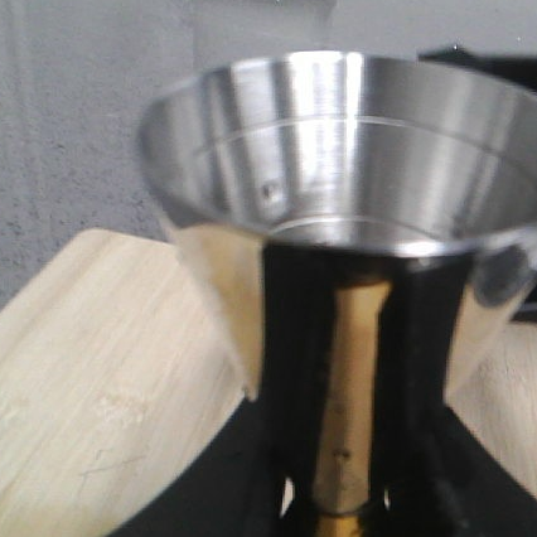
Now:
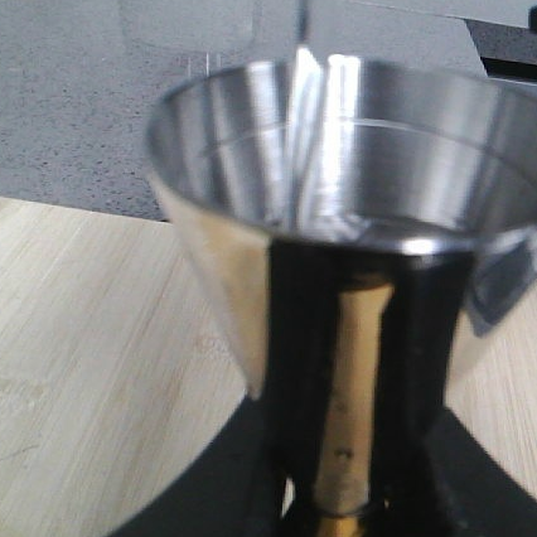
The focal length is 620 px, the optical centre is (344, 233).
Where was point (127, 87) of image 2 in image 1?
hidden
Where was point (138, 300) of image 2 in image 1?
hidden
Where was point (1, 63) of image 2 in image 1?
[101, 109]
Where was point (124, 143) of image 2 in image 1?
hidden
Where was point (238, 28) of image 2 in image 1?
hidden
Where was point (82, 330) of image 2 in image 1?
[181, 355]
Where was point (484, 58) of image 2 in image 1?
out of view
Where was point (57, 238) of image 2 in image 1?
[157, 270]
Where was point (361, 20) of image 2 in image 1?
hidden
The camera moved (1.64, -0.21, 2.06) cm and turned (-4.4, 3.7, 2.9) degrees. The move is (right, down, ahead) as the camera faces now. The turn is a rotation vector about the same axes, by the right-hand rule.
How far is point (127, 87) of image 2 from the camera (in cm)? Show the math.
Match in image 1: hidden, so can't triangulate
Estimated depth ≈ 43.5 cm
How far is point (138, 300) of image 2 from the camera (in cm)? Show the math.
Match in image 1: hidden, so can't triangulate
Estimated depth ≈ 24.6 cm
